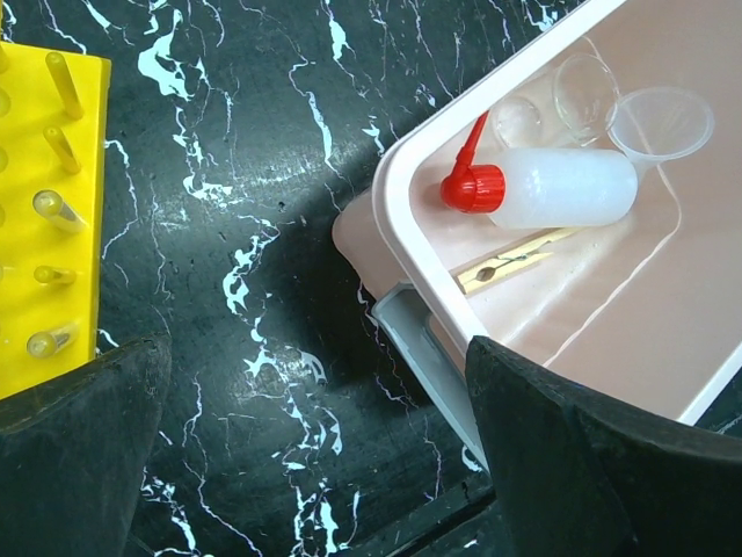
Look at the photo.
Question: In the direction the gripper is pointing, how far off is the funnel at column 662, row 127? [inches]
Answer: 9 inches

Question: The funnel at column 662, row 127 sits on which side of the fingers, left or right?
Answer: right

